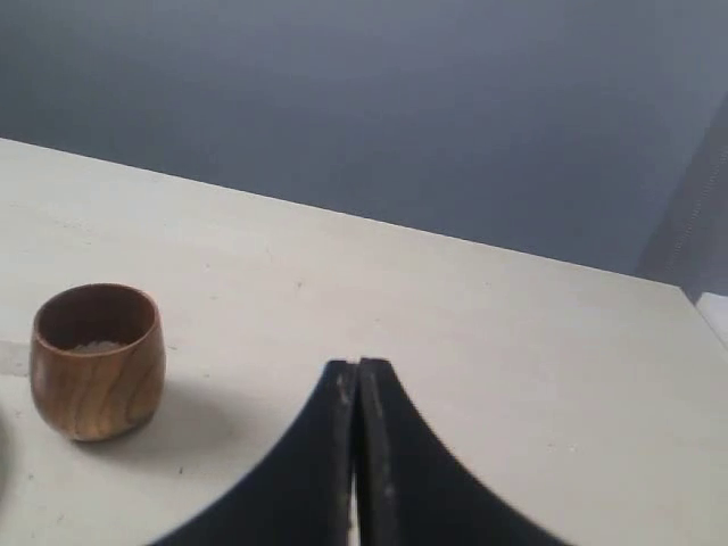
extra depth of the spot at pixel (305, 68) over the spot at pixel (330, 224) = 191 millimetres.
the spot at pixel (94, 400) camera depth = 313 millimetres.
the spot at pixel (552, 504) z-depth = 372 millimetres.
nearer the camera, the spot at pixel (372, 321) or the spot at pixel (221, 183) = The spot at pixel (372, 321).
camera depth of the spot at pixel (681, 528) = 375 millimetres.
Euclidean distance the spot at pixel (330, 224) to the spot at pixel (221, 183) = 366 millimetres.
